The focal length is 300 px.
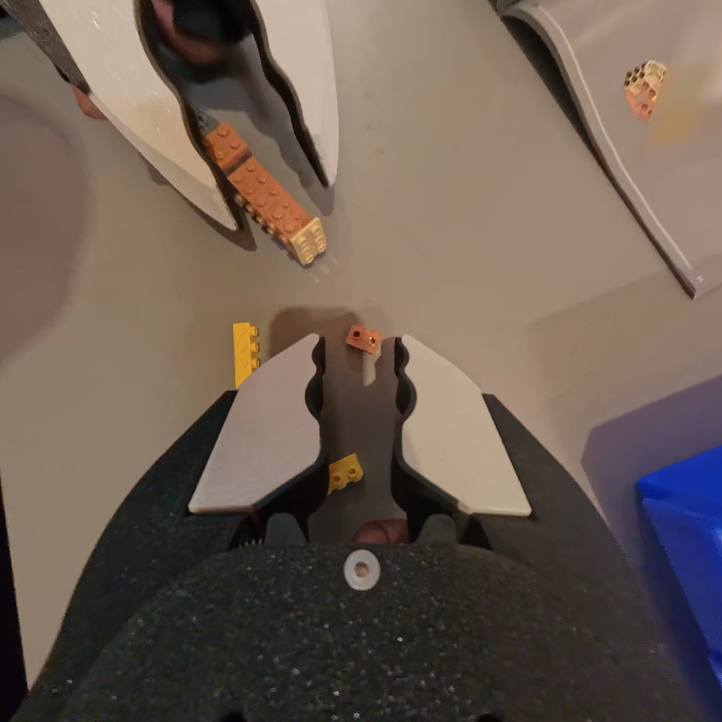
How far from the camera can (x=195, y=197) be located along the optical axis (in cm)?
12.1

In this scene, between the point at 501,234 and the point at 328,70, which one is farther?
the point at 501,234

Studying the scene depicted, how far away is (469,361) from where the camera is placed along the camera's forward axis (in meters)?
0.157

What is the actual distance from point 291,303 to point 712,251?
223mm

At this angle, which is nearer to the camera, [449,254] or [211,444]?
[211,444]

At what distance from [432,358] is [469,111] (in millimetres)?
154

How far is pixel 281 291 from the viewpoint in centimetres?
16.1

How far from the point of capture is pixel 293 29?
101 mm

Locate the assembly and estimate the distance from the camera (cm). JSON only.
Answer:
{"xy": [261, 191], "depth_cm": 13.9}

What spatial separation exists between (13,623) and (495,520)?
23.0 cm

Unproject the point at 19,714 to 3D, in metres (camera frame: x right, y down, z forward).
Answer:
(-0.044, 0.045, 0.039)

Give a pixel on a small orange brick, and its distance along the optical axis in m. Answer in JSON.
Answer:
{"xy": [363, 340], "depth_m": 0.150}

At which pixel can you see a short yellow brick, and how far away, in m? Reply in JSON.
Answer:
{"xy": [346, 472], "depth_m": 0.144}

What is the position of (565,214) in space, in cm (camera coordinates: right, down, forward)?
(11.0, -7.9, 16.4)

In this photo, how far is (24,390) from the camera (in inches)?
6.13

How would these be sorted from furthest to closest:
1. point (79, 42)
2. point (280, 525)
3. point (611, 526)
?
1. point (611, 526)
2. point (79, 42)
3. point (280, 525)

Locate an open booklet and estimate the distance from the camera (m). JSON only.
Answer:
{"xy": [625, 137], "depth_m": 0.163}

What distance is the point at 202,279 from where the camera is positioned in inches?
6.37

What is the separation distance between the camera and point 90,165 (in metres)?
0.168

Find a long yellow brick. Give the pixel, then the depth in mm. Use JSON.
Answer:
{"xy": [244, 351], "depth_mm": 148}

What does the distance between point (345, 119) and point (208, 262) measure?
11.1 centimetres

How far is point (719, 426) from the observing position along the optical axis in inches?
5.99
